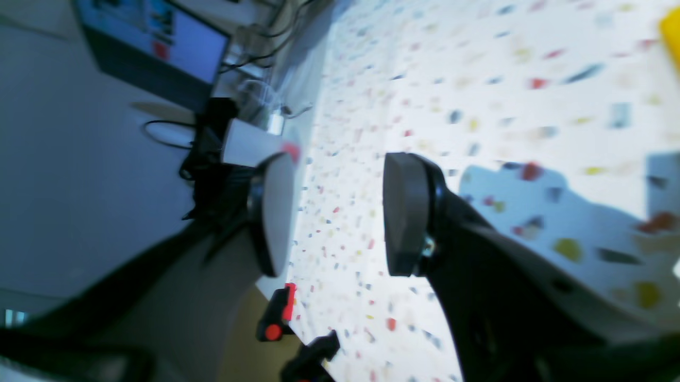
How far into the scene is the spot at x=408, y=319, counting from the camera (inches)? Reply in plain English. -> The spot at x=408, y=319 appears at a camera distance of 9.4 in.
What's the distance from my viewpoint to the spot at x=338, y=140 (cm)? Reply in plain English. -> From the lens, the spot at x=338, y=140 is about 43.9 cm away.
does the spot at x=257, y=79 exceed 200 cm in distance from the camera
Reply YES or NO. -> NO
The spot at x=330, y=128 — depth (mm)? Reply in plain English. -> The range from the camera to the spot at x=330, y=128 is 474 mm.
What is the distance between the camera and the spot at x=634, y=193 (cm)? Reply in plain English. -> The spot at x=634, y=193 is at a depth of 13.4 cm.
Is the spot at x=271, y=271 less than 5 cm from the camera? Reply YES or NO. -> NO
